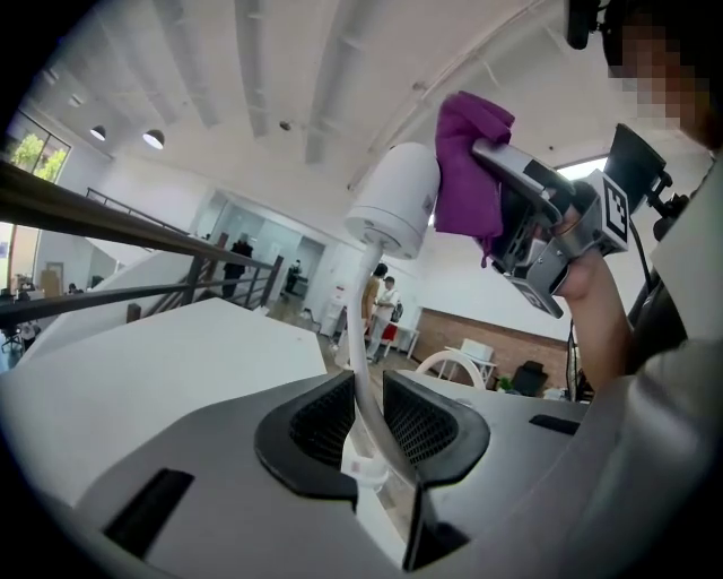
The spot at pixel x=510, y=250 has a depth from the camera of 16.7 cm.
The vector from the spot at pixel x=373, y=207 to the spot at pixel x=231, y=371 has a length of 51.0 cm.
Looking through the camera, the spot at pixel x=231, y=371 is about 35.0 cm away.
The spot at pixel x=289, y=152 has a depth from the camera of 342.6 cm.
